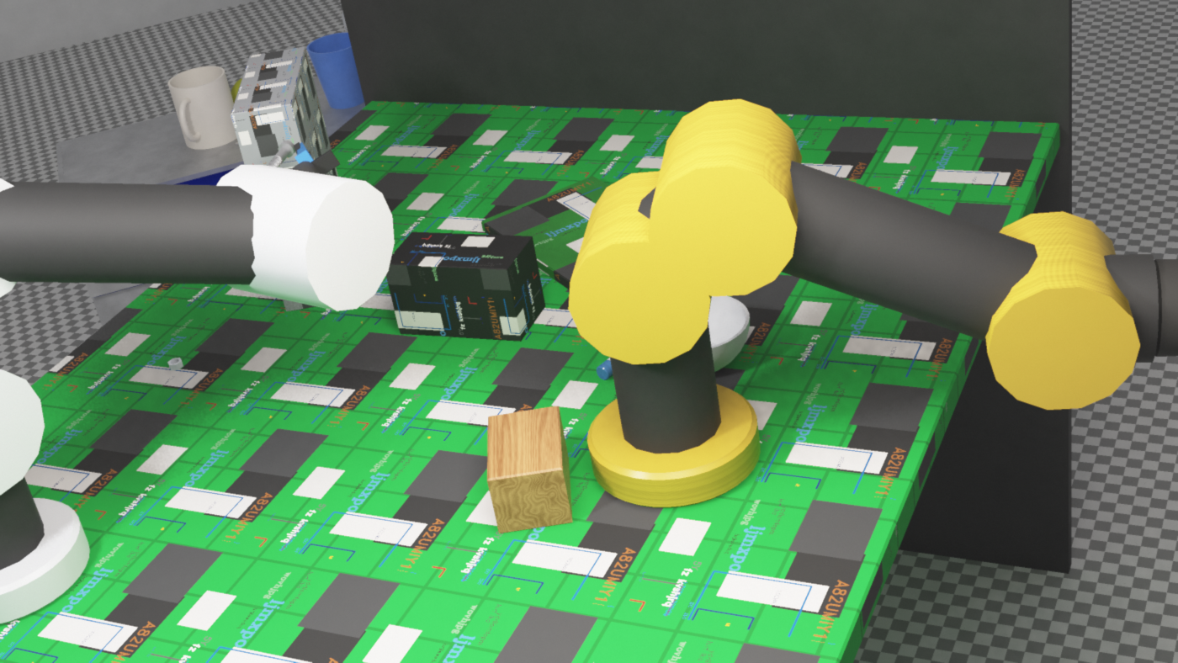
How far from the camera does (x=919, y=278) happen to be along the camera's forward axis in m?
1.203

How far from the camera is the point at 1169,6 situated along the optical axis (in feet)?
12.105

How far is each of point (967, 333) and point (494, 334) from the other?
0.509 meters

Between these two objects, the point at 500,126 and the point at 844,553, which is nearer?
the point at 844,553

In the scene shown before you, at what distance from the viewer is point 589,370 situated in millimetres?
1507

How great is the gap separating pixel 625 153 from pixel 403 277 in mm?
426

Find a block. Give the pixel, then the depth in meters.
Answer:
(528, 469), 1.288 meters

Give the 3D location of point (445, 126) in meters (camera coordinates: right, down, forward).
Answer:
(-0.181, -0.259, 2.056)

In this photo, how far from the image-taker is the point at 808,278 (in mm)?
1226

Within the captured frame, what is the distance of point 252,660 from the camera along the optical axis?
1227mm

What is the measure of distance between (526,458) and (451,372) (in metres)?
0.259

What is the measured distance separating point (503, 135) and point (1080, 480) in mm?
956

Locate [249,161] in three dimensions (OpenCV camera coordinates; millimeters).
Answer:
(-335, -168, 1607)

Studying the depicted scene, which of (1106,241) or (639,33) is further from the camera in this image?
(639,33)

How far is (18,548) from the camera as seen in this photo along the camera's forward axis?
4.325 feet

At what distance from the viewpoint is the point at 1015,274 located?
120.6 centimetres

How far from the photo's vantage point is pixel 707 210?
3.851ft
